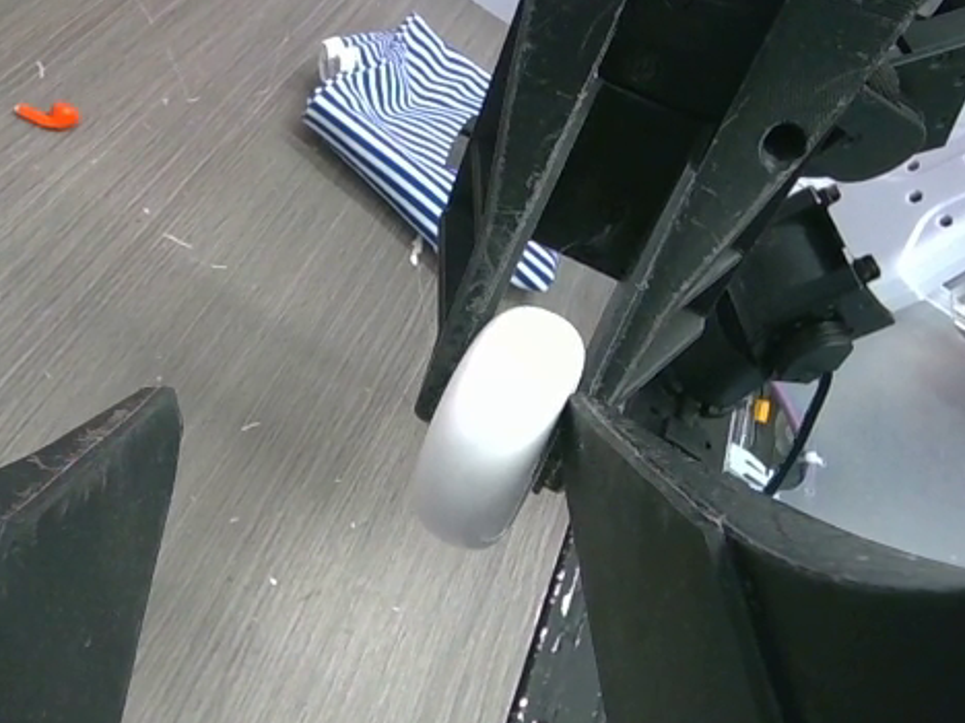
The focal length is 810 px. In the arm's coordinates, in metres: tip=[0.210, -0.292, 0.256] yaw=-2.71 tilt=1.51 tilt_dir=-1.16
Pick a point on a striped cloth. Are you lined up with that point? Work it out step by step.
Striped cloth: at (390, 106)
Spot straight below the gripper: (166, 672)
Offset right in the image ≈ 0.088 m
Offset up in the image ≈ 0.357 m
Image right, in the arm's axes = (cos(yaw), sin(yaw)) = (cos(-2.71), sin(-2.71)) = (-0.908, -0.418)
Image up, in the arm's axes = (-sin(yaw), cos(yaw)) = (0.418, -0.908)
Move = offset right × image right + offset up × image up = 0.088 × (-0.908, -0.418) + 0.357 × (0.418, -0.908) = (0.069, -0.361) m
New position = tip + move = (0.210, -0.292) + (0.069, -0.361) = (0.279, -0.653) m
Distance to move = √(0.069² + (-0.361)²) = 0.368 m
Lined up (within 0.02 m)? 0.368 ≥ 0.02, so no
